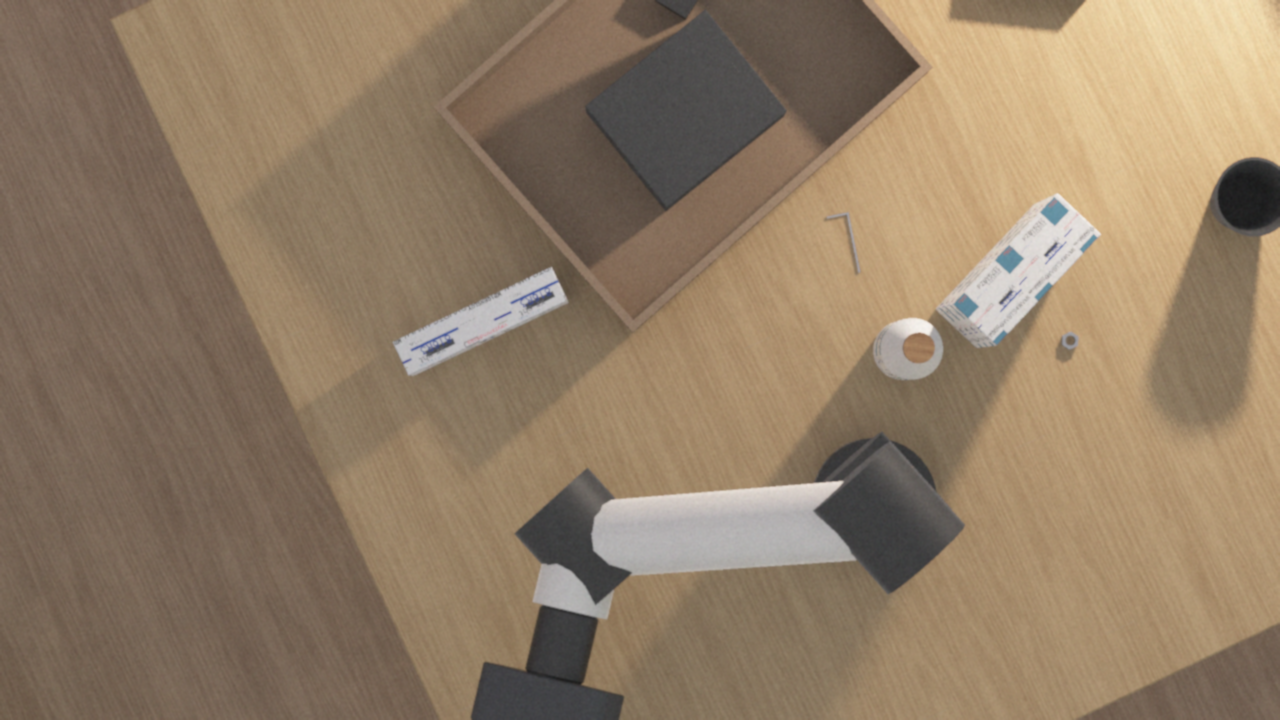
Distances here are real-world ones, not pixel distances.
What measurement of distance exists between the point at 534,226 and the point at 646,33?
22.7 centimetres

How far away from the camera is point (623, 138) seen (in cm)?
382.1

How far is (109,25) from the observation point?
4.633m

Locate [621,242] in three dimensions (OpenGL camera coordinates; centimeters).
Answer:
(-1.9, 11.9, -391.5)

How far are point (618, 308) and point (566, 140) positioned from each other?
194 mm

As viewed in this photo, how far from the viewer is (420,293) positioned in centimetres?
391.7

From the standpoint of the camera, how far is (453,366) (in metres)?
3.917

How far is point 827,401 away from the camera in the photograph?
154.21 inches

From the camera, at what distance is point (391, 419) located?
3916 mm

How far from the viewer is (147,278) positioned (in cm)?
463.0

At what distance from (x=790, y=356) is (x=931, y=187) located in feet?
0.735

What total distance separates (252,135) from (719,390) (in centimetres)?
54.2

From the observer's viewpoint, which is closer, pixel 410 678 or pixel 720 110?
pixel 720 110

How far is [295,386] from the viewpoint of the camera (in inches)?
154.20

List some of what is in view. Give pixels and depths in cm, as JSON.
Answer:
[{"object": "box", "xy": [480, 322], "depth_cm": 383.0}, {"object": "cup", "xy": [1248, 197], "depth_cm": 391.5}]

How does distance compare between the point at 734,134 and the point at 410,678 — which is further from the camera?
the point at 410,678

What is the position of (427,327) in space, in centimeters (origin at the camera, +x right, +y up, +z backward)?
(-21.1, 3.2, -383.0)

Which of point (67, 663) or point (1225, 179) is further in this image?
point (67, 663)
